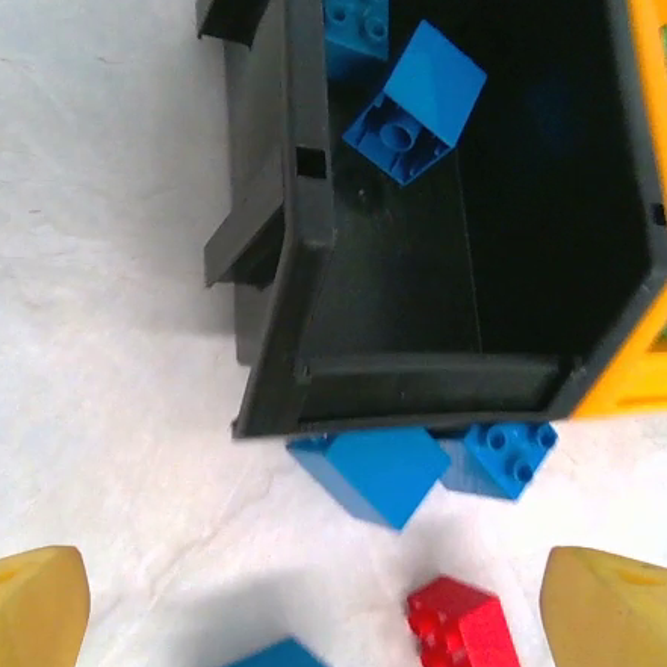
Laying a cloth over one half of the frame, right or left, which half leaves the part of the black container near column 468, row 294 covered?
right
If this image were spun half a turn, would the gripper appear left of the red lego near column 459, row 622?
no
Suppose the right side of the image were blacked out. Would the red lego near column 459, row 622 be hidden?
yes
